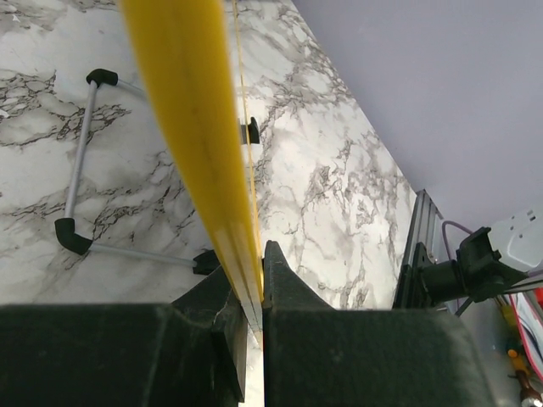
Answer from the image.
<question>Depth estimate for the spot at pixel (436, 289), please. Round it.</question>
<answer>Roughly 53 centimetres.</answer>
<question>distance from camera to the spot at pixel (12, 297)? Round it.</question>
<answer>Roughly 18 centimetres.</answer>
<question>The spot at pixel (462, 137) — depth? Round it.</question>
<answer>Roughly 70 centimetres.</answer>
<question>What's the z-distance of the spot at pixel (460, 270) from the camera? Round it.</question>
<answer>Roughly 52 centimetres.</answer>
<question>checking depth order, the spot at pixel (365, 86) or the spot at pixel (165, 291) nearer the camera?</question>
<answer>The spot at pixel (165, 291).</answer>
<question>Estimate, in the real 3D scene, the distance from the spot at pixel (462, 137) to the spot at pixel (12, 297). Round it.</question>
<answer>Roughly 78 centimetres.</answer>
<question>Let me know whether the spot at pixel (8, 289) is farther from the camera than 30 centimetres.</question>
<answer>No.</answer>
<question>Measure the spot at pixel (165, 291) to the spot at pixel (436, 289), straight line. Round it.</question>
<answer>Roughly 46 centimetres.</answer>
